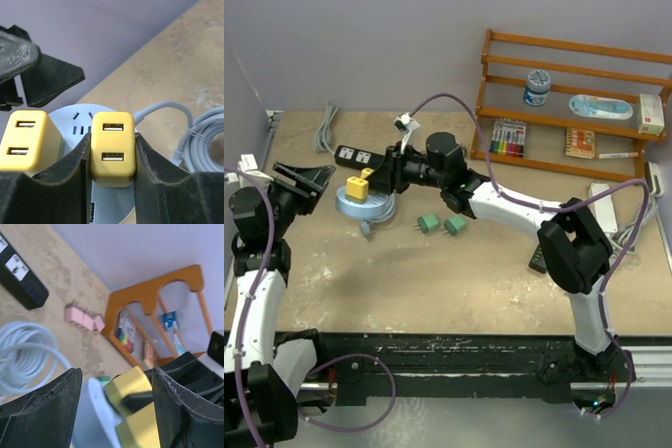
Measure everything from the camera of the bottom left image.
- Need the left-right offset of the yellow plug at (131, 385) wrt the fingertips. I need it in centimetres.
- 1.3 centimetres right
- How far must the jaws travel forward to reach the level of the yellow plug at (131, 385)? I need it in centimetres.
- 2.1 centimetres
